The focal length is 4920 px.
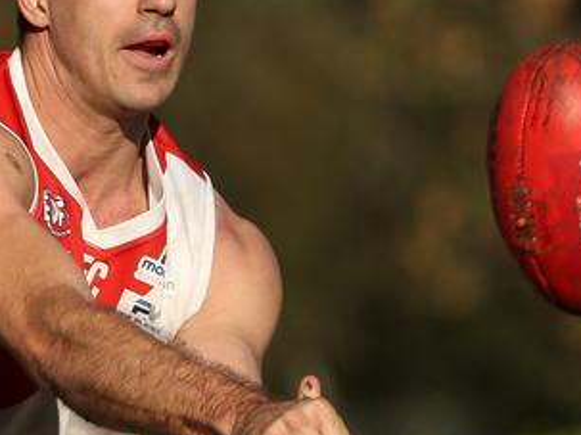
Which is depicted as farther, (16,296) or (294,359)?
(294,359)

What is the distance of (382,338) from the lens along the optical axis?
45.5 metres

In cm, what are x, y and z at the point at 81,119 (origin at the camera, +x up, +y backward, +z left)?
(21, -1035, 44)

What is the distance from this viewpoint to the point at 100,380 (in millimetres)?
8403

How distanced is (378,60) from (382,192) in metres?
1.27

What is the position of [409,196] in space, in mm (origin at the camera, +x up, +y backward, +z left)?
(189, -43968, -1062)

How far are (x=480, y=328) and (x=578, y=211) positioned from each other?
3468 centimetres

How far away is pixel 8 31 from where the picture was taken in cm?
3471

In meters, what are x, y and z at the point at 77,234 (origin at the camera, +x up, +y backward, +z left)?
(-0.04, -10.13, 0.44)

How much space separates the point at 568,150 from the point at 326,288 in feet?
98.7

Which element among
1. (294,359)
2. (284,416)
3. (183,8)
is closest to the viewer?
(284,416)

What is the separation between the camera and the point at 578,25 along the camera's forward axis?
152ft

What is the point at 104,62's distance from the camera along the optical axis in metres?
10.1

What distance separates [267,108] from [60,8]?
1137 inches

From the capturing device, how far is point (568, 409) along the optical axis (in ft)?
154

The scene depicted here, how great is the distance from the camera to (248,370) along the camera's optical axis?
1056 centimetres

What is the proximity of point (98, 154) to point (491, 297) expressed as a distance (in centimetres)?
3453

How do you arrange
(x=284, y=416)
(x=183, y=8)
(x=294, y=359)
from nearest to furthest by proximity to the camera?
(x=284, y=416)
(x=183, y=8)
(x=294, y=359)

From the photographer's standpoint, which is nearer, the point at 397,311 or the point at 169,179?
the point at 169,179

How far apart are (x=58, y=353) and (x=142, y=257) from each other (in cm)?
193

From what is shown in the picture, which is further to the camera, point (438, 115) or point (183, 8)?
point (438, 115)

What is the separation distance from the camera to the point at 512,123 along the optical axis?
11.4 m

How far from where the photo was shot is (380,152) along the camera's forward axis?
141 ft
